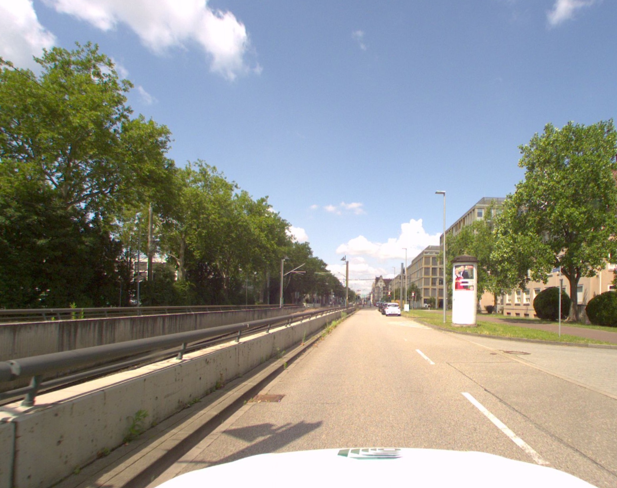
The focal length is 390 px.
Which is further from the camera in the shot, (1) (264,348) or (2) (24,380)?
(1) (264,348)

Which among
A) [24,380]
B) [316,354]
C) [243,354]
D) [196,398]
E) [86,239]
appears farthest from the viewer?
[86,239]

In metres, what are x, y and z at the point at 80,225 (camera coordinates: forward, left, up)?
(29.78, 15.36, 0.98)

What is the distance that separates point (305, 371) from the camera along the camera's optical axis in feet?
29.2

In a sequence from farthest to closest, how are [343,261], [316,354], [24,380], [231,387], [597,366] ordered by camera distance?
[343,261]
[316,354]
[597,366]
[231,387]
[24,380]

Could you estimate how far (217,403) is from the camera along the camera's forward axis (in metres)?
5.56

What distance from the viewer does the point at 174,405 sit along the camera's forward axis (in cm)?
489

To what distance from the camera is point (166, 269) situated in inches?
1675

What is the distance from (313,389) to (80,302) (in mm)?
29418

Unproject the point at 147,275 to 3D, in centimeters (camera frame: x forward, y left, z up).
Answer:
(4067, 1540, -334)

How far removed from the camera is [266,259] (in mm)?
57877

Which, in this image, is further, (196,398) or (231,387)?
(231,387)

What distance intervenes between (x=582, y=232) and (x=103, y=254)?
119ft

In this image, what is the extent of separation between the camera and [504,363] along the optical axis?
30.2ft

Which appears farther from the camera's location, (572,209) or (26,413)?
(572,209)

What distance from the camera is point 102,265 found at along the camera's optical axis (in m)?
32.7

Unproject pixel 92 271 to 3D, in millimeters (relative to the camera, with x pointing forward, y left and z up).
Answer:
(31505, 15740, -2286)

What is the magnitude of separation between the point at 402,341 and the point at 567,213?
18.2 metres

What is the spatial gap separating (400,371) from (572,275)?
2736 cm

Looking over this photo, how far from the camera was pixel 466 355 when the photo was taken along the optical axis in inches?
422

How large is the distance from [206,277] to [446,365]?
49.0m

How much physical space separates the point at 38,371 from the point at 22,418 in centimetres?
34

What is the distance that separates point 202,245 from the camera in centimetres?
4536
